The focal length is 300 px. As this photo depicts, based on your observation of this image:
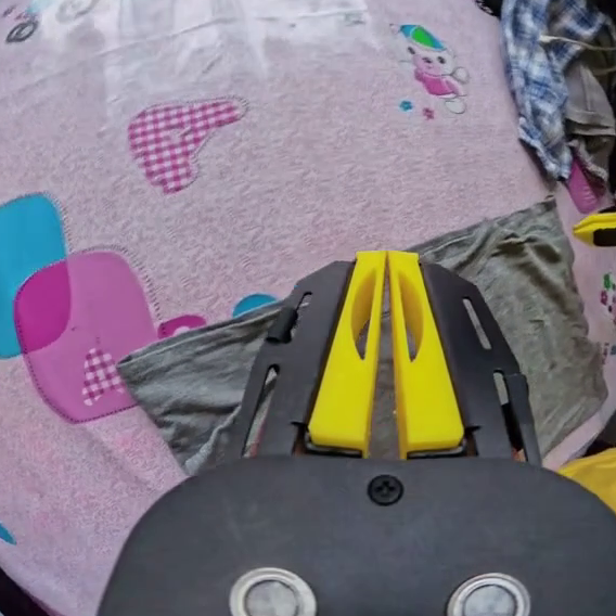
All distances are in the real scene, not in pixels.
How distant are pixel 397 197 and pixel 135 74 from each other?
14.13 inches

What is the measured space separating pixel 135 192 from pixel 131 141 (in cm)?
5.9

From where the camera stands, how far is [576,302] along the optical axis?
41.2 centimetres

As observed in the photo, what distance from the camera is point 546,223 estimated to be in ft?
1.308

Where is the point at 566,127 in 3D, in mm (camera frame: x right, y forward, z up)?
(525, 400, 366)

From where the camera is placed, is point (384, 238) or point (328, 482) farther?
point (384, 238)

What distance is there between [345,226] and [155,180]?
0.211 metres

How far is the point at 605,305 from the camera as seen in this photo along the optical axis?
0.469 meters

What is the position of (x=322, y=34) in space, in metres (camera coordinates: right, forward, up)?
(-0.001, 0.311, 0.368)

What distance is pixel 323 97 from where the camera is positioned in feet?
1.032

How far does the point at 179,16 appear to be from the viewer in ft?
0.892

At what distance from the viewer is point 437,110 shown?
349 millimetres

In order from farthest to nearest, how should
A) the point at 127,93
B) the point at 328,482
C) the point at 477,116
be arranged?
the point at 477,116 > the point at 127,93 > the point at 328,482

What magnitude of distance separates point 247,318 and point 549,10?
791 millimetres

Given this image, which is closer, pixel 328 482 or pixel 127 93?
pixel 328 482

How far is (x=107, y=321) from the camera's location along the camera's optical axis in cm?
28.5

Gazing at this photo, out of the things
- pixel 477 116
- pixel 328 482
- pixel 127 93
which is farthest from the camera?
pixel 477 116

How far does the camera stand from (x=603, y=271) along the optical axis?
470 mm

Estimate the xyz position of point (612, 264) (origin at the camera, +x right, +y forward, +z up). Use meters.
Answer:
(0.722, 0.483, 0.077)

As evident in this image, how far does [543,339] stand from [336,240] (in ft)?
1.254

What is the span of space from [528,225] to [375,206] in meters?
0.277

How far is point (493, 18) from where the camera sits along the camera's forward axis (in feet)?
1.259

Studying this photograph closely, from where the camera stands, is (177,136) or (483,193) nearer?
(177,136)
